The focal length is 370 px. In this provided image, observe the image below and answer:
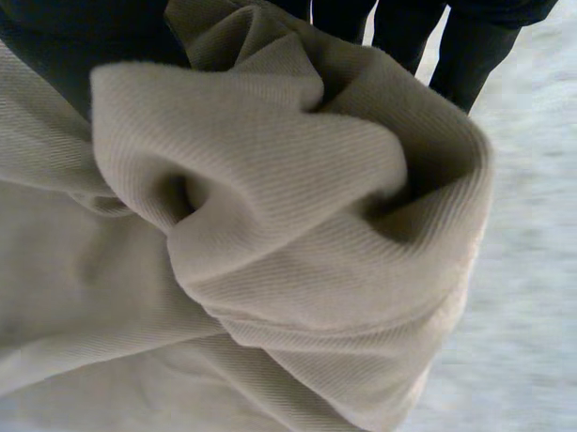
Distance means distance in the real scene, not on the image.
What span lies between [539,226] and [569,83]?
0.227 metres

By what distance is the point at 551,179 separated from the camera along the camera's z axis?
0.495 metres

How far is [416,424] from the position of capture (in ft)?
1.501

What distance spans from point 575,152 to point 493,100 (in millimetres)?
135

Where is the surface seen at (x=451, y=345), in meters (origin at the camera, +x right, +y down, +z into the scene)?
(0.208, 0.165, 0.472)

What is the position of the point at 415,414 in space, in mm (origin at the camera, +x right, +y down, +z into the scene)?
(159, 248, 461)

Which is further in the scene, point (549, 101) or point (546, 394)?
point (549, 101)

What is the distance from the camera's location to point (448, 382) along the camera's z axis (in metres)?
0.460

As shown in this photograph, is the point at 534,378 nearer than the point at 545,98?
Yes

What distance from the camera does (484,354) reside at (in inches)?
17.97

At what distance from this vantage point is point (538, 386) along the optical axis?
16.82 inches

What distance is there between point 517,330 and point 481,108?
1.070ft

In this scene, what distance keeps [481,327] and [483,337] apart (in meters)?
0.012

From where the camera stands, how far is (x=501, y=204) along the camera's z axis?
50.8 cm

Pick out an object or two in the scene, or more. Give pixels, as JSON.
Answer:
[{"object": "tan cloth", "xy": [273, 224]}]

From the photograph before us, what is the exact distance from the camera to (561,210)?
478mm

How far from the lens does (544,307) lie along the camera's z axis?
1.476 feet
